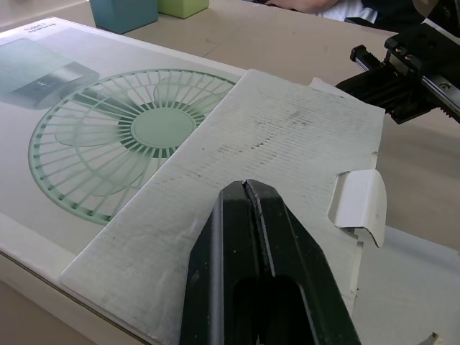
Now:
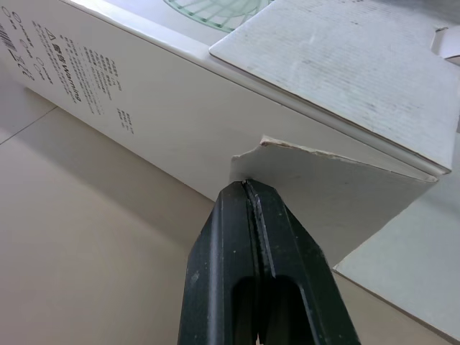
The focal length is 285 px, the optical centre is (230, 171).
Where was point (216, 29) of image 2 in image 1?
[86, 219]
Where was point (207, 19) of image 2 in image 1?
[78, 204]
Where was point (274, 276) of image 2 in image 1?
on the gripper
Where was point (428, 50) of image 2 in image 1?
[325, 216]
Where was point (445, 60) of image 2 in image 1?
[341, 229]
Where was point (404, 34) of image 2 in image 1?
[301, 192]
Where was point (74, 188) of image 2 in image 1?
out of view
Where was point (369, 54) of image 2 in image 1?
hidden
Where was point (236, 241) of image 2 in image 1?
on the gripper
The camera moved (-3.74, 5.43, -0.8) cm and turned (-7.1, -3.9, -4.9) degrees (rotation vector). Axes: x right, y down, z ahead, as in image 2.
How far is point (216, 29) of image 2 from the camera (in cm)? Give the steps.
In image 1: (86, 219)
Lens distortion: small
Without the rotation = (86, 219) rotated by (7.1, 3.9, 4.9) degrees = (109, 171)
Parallax in y = 171 − 29 = 142 px
Pixels from centre = 171 − 171 = 0 px
Depth = (focal length × move down − pixels from centre × move ahead) / parallax = (285 × 5.43 − 0 × (-0.8)) / 142 = (1547.55 − 0) / 142 = 1547.55 / 142 = 10.9 cm
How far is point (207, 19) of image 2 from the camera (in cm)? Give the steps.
In image 1: (78, 204)
Lens distortion: small
Without the rotation = (78, 204) rotated by (7.1, 3.9, 4.9) degrees = (102, 156)
Parallax in y = 156 − 19 = 137 px
Pixels from centre = 156 − 171 = -15 px
Depth = (focal length × move down − pixels from centre × move ahead) / parallax = (285 × 5.43 − (-15) × (-0.8)) / 137 = (1547.55 − 12) / 137 = 1535.55 / 137 = 11.2 cm
